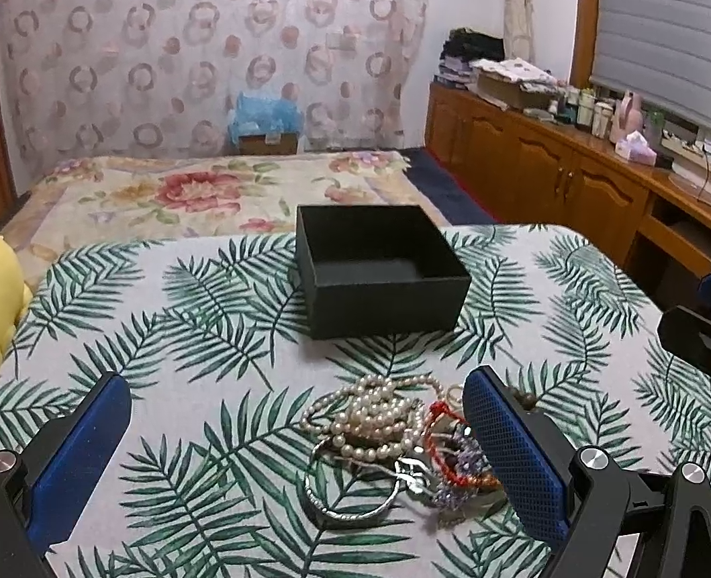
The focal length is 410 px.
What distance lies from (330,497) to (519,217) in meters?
1.746

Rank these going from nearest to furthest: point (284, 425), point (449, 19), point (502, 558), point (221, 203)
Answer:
point (502, 558) < point (284, 425) < point (221, 203) < point (449, 19)

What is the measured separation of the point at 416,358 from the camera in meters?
0.329

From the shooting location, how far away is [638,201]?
1.148 meters

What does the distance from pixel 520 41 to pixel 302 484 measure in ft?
7.697

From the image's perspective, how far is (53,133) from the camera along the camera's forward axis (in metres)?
1.614

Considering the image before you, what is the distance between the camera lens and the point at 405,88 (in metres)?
2.202

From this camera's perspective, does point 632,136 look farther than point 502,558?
Yes

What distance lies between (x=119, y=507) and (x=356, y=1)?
90.08 inches

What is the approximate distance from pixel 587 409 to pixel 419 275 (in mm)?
212

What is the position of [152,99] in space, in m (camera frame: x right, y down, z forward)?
(-1.006, -0.956, 1.745)

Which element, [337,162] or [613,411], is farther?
[337,162]

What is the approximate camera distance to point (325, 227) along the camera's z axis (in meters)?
0.404

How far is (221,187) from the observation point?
121.4 cm

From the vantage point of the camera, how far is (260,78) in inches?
75.07

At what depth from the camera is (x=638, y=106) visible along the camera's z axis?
1280 millimetres

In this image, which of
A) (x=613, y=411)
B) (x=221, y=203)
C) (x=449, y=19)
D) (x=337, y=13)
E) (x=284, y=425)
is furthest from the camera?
(x=449, y=19)

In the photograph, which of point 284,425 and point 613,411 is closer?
point 284,425

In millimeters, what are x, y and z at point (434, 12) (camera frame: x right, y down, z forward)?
(506, -1549, 1947)

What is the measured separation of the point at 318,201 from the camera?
4.014 feet

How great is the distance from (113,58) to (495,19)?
85.21 inches

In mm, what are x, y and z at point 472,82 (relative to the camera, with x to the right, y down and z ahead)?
(646, -1059, 1916)

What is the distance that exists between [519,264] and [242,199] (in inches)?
36.09
